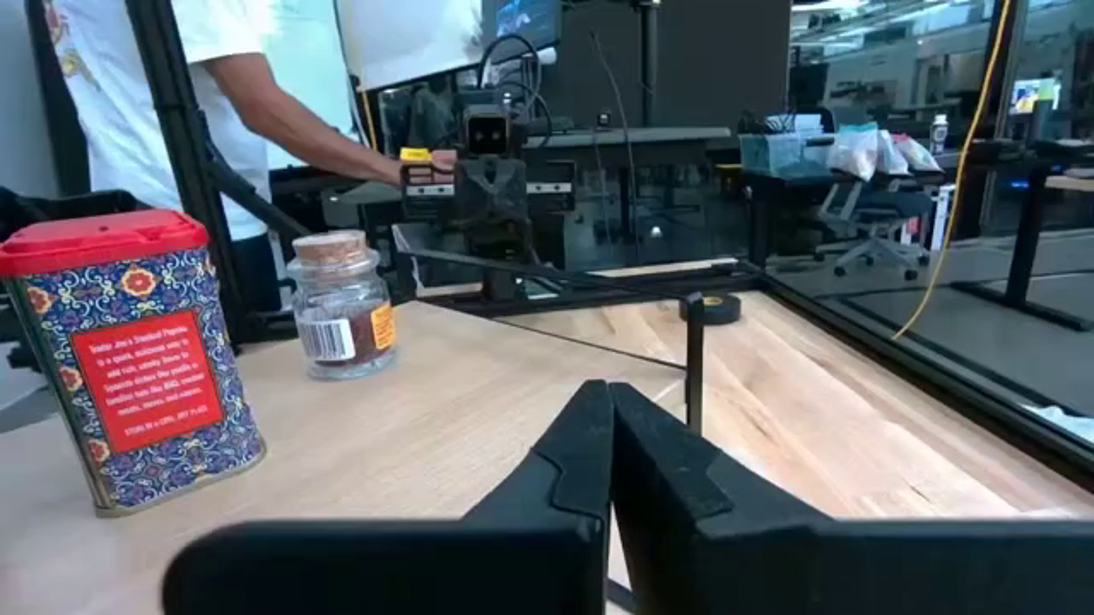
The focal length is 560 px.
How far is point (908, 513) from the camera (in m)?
0.348
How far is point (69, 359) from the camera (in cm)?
35.0
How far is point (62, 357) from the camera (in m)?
0.347
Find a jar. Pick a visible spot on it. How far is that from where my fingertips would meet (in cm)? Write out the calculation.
Where the fingertips would meet: at (611, 404), depth ≈ 10.9 cm
Jar: at (339, 299), depth ≈ 52.9 cm
Forward = object depth − fingertip depth = 52.9 − 10.9 = 42.0 cm
Right of the fingertips ≈ -21.9 cm
Down from the fingertips ≈ -2.8 cm
Distance = √(forward² + right² + down²) = √(42.0² + (-21.9)² + (-2.8)²) = 47.4 cm
